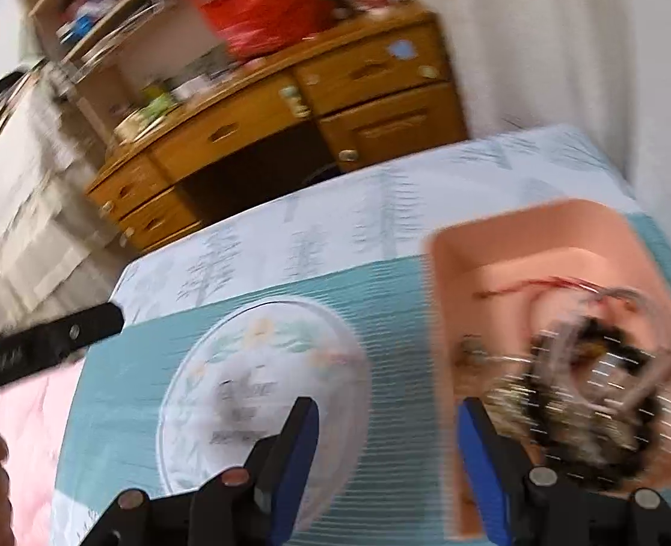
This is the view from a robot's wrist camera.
A string stretched from the pink tray at <517, 238> to the white curtain at <656, 75> would measure 15.3 centimetres.
Looking through the camera, the pink tray at <517, 238> is about 22.1 centimetres away.
From where the picture was taken, the white curtain at <656, 75> is about 13.6 centimetres away.
The distance separating the spot at <243, 104> and the spot at <670, 206> is roughly 91.5 centimetres.
Seen from the camera, the spot at <670, 206> lies at a depth of 17.4 centimetres.
